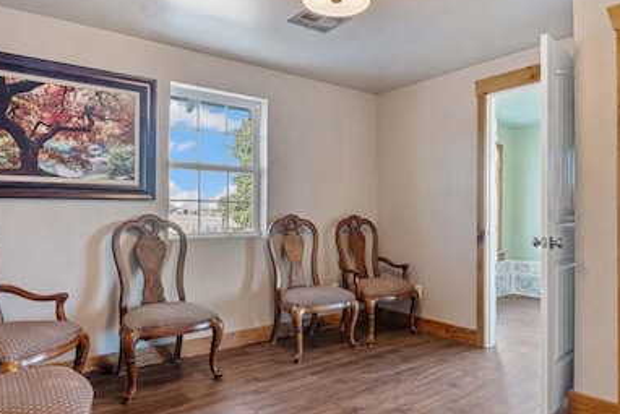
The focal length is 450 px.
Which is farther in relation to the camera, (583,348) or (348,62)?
(348,62)

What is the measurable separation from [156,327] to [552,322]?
2261mm

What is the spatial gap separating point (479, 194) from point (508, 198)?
9.33ft

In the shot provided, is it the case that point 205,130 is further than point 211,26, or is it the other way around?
point 205,130

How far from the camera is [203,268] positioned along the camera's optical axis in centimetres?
365

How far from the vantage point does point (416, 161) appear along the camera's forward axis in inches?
167

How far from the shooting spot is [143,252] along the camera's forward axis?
3331 millimetres

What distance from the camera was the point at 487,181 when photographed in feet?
11.8

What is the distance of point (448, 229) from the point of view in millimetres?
3912

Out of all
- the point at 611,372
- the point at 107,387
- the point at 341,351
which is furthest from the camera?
the point at 341,351

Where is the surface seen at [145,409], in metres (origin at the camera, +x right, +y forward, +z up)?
(-0.89, 2.61, -1.12)

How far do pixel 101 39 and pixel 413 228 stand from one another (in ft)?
9.51

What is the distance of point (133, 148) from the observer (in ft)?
11.2

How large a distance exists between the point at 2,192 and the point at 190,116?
52.7 inches

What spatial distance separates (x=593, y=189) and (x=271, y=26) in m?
2.20

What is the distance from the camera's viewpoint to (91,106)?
3.25 meters

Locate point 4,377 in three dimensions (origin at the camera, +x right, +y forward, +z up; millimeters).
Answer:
(-1114, 1821, -634)

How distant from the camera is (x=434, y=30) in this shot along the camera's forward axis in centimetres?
300

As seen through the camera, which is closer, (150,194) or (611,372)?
(611,372)

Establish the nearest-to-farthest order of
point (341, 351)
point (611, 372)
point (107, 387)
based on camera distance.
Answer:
point (611, 372) → point (107, 387) → point (341, 351)

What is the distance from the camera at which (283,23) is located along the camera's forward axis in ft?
9.84

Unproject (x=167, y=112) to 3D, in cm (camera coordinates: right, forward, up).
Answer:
(-103, 356, 70)

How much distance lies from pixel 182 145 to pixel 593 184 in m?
2.88
